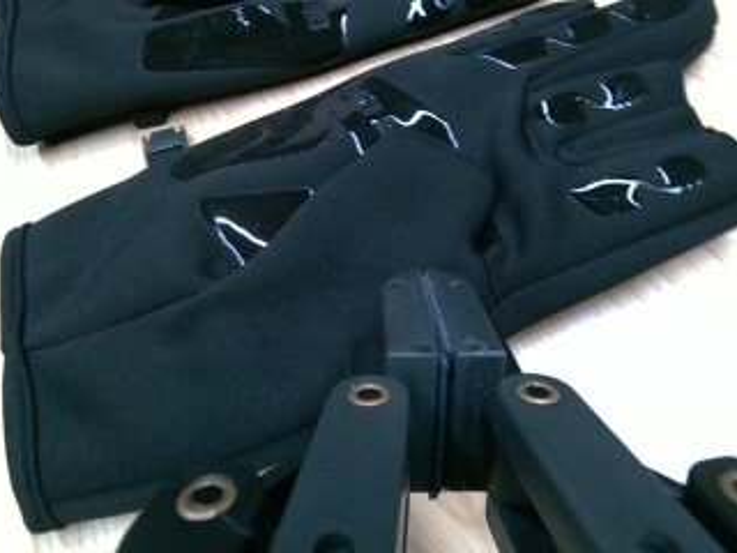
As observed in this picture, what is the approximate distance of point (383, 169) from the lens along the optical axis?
15.8cm

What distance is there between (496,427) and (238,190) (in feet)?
0.36

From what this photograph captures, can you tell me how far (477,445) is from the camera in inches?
2.97

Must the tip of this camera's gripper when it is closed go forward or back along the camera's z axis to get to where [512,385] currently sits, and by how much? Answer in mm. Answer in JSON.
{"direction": "back", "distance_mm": 43}

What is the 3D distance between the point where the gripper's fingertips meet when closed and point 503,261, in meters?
0.04

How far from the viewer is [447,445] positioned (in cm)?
7.6

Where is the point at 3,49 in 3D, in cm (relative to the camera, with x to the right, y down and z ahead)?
(-14.0, -8.7, 19.4)

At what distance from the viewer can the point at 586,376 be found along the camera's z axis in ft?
0.46

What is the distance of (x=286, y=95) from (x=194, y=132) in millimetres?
40

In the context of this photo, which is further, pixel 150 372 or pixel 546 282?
pixel 546 282

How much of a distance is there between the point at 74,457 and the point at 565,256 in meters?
0.13

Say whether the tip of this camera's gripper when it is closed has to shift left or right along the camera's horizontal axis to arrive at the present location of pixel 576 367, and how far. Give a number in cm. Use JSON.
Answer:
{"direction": "right", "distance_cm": 4.6}

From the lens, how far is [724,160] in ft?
0.49

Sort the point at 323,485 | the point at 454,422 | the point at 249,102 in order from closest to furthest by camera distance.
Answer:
the point at 323,485, the point at 454,422, the point at 249,102

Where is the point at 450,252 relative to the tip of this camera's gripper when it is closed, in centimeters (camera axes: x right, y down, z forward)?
(1.2, -1.3, 3.3)

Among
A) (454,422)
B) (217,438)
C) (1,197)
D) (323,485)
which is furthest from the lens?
(1,197)

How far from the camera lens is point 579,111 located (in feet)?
0.56

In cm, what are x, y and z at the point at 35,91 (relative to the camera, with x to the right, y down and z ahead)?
(-12.2, -6.8, 18.6)

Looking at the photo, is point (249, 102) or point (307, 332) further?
point (249, 102)

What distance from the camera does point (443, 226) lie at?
14.9cm

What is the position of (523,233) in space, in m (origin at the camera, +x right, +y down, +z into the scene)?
(0.046, -0.013, 0.146)

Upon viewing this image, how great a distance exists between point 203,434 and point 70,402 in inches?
1.21

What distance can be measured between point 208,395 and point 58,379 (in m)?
0.03

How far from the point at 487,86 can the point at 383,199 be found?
6.4 cm

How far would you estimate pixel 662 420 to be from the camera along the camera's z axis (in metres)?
0.14

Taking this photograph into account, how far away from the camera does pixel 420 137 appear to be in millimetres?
166
